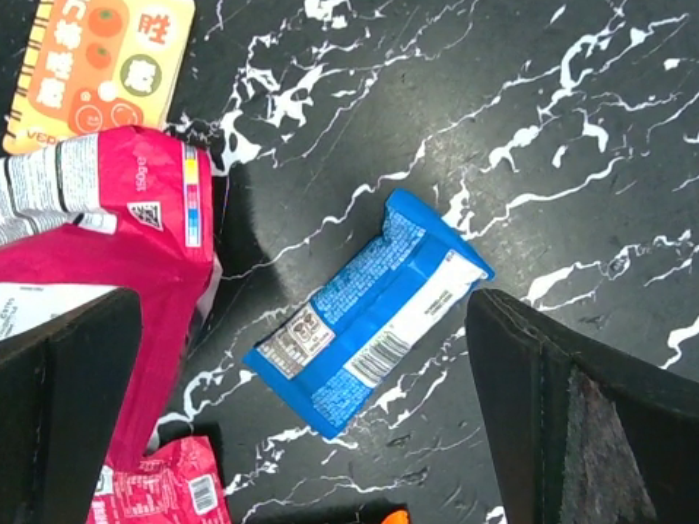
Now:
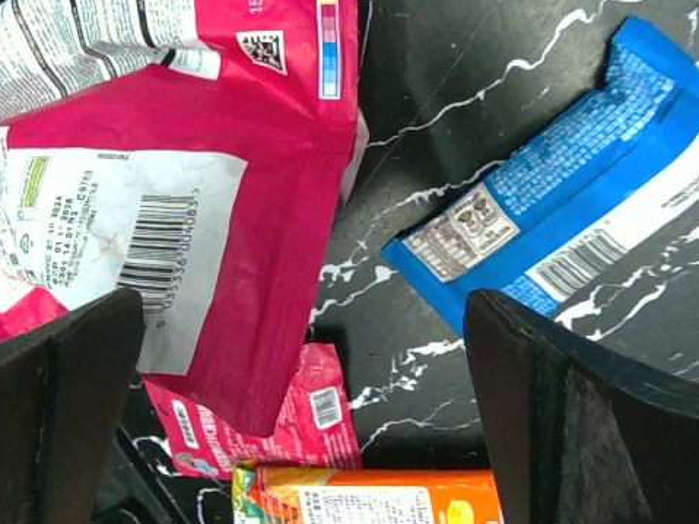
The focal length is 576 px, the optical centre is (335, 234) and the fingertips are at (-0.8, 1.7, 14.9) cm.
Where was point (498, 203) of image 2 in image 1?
[319, 316]
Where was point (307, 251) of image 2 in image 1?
[171, 351]
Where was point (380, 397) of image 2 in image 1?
[248, 482]
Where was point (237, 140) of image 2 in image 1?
[125, 276]
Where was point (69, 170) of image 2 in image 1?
out of view
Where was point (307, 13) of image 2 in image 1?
[176, 190]
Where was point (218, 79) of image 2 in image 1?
[114, 233]
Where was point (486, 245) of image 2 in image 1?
[314, 348]
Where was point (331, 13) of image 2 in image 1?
[194, 190]
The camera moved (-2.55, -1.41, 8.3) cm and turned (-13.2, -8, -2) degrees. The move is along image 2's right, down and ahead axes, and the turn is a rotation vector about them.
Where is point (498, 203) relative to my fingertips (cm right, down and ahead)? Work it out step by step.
In image 1: (319, 316)
Lens distortion: small
Without the rotation = (319, 316) rotated by (13.2, 8, 2) degrees = (399, 183)
Shift in x = 399 - 498 = -99 px
Pixels from centre = 399 - 335 = 64 px
Depth = (focal length · move right - pixels from centre · move ahead) / shift = (576 · (-2.55) - 64 · 8.3) / (-99) = (-1468.8 - 531.2) / (-99) = -2000 / (-99) = 20.2 cm
Right of the camera = (x - centre x) · depth / focal length = (498 - 335) · 20.2 / 576 = 5.7 cm
Down from the camera = (y - centre y) · depth / focal length = (203 - 234) · 20.2 / 576 = -1.1 cm
Offset = (right, down, depth) - fingertips = (5.7, -1.1, 20.2) - (-0.8, 1.7, 14.9) = (6.5, -2.8, 5.3) cm
Between the fingers? no
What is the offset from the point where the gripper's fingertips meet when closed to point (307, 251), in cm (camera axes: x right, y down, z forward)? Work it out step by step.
In image 1: (171, 351)
Lens distortion: small
Without the rotation = (171, 351) rotated by (13.2, 8, 2) degrees = (256, 211)
Shift in x = 256 - 307 = -51 px
Pixels from centre = 256 - 335 = -79 px
Depth = (focal length · move right - pixels from centre · move ahead) / shift = (576 · (-2.55) - (-79) · 8.3) / (-51) = (-1468.8 - (-655.7)) / (-51) = -813.1 / (-51) = 15.9 cm
Right of the camera = (x - centre x) · depth / focal length = (307 - 335) · 15.9 / 576 = -0.8 cm
Down from the camera = (y - centre y) · depth / focal length = (251 - 234) · 15.9 / 576 = 0.5 cm
Offset = (right, down, depth) - fingertips = (-0.8, 0.5, 15.9) - (-0.8, 1.7, 14.9) = (0.0, -1.2, 1.0) cm
Between the fingers? no
